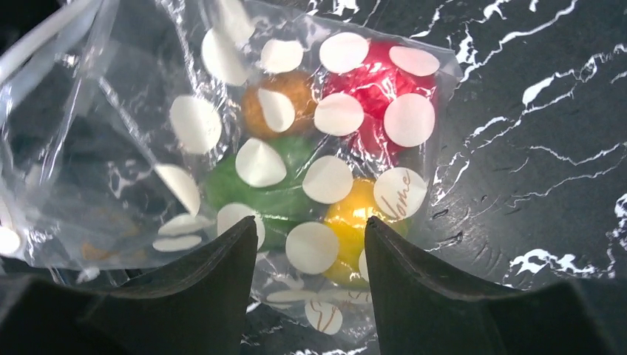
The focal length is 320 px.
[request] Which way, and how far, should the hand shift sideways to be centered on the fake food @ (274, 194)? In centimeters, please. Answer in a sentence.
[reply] I need to move sideways to line up with the fake food @ (274, 194), and the move is 2.1 centimetres left.
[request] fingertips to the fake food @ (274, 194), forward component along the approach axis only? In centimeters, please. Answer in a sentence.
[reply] The fingertips would draw even with the fake food @ (274, 194) after a forward move of 3.4 centimetres.
